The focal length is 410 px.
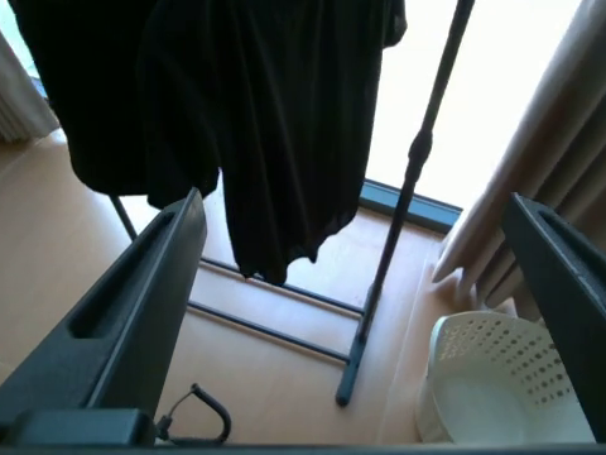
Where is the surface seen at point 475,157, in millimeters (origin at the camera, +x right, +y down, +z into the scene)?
(544, -221, 1251)

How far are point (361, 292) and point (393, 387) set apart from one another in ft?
0.98

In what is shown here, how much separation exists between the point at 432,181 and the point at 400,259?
0.30 m

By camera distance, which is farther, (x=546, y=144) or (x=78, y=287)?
(x=78, y=287)

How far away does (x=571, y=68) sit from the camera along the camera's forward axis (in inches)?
28.14

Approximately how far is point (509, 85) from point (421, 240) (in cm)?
59.4

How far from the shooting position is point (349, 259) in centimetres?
136.9

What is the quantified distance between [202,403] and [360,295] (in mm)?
559

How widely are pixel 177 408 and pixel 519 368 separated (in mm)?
936

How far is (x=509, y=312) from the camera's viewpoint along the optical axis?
129.8 cm

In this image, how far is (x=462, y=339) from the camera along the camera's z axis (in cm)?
105.5

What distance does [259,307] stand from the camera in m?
1.28

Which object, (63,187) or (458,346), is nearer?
(458,346)

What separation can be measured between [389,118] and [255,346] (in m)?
0.85

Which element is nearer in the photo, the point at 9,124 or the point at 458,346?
the point at 458,346

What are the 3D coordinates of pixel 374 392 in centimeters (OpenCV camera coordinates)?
(20.7, 47.4, 115.7)

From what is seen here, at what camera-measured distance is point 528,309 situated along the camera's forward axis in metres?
1.21

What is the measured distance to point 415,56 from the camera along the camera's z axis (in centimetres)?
113.4

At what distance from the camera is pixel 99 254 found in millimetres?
1380

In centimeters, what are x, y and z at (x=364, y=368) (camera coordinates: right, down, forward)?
(18.3, 41.7, 119.3)

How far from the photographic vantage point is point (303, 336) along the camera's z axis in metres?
1.23
